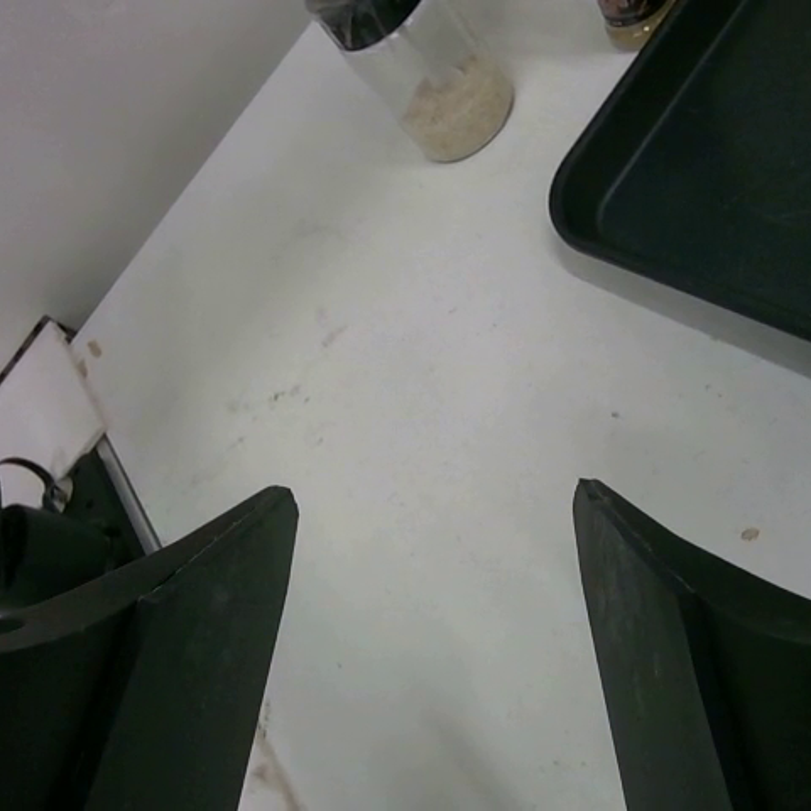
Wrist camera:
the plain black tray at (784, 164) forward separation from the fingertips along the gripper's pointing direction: 173 mm
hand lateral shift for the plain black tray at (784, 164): Right: 143 mm
